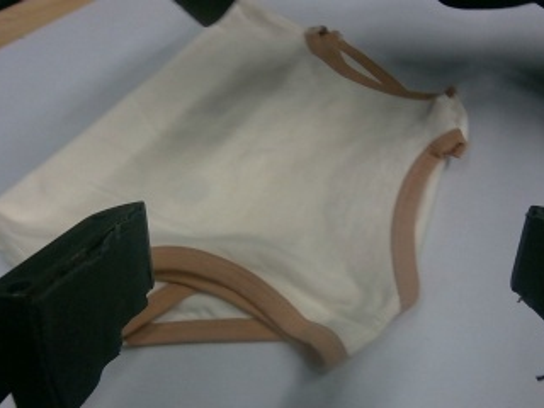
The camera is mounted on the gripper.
closer to viewer the spot at [388, 80] vs the spot at [289, 24] = The spot at [388, 80].
closer to viewer the spot at [463, 291] vs the spot at [130, 136] = The spot at [463, 291].
closer to viewer the spot at [233, 215] vs the spot at [192, 317] = The spot at [192, 317].
the spot at [259, 179] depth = 230 millimeters.
